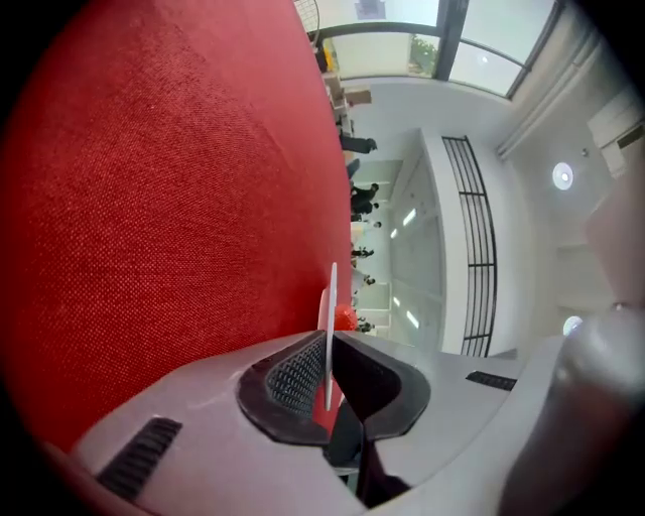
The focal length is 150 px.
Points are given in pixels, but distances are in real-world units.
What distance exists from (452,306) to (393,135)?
151.92 inches

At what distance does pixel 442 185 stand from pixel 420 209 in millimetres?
1396

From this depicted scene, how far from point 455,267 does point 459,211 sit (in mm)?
1076

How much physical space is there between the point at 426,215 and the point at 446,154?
1496 mm

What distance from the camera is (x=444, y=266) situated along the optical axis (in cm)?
235.8

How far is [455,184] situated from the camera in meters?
2.312

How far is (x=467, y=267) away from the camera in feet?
7.228

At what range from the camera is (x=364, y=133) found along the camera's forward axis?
2.879m

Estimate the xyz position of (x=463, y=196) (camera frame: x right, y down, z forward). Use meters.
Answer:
(2.800, -1.238, 2.373)

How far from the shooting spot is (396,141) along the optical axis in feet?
9.859

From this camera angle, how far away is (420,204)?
3.696 m

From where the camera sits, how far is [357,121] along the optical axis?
2.557 metres

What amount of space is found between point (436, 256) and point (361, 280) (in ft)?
6.752

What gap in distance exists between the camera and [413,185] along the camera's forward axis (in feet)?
13.381

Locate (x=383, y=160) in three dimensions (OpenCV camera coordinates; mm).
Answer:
(1641, -2738, 3793)

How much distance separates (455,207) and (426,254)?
4.685 ft

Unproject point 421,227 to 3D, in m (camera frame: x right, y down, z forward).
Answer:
(2.591, -0.792, 3.703)

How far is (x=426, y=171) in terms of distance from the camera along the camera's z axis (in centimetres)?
307.8
